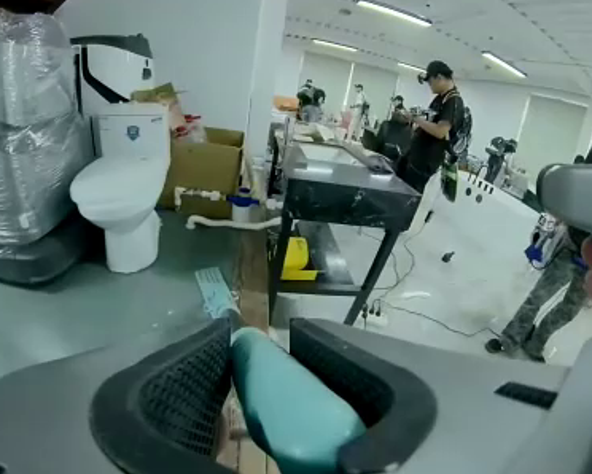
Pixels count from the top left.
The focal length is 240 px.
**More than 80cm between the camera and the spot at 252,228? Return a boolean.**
True

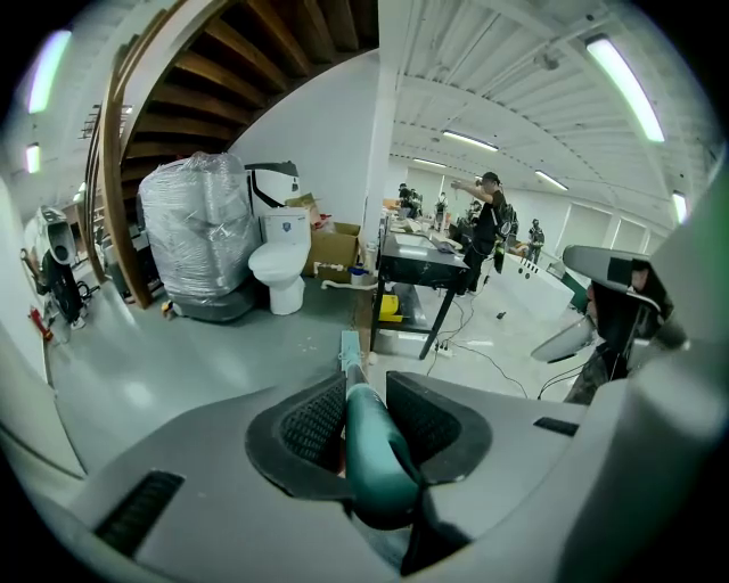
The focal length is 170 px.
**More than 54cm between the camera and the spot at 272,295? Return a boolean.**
True

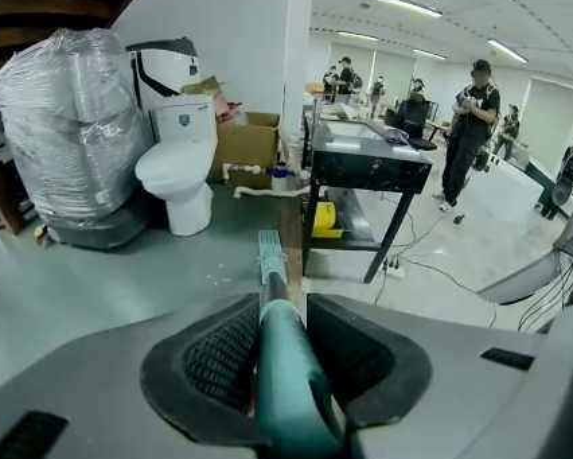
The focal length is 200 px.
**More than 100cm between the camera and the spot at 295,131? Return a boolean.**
True

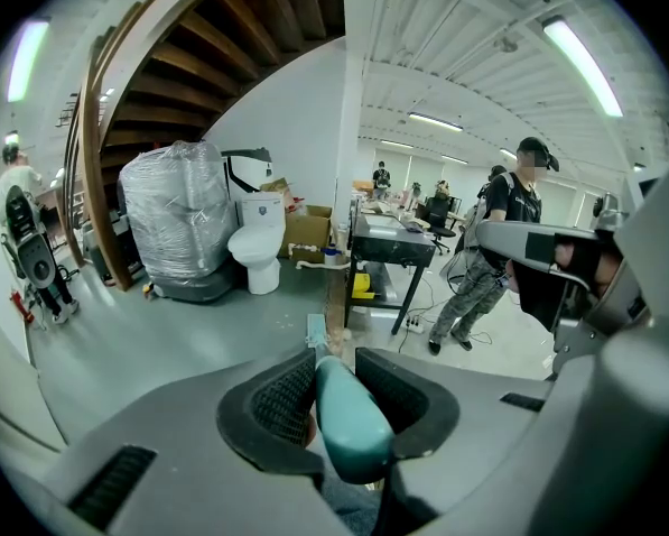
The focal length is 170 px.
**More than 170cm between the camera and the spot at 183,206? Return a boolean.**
False

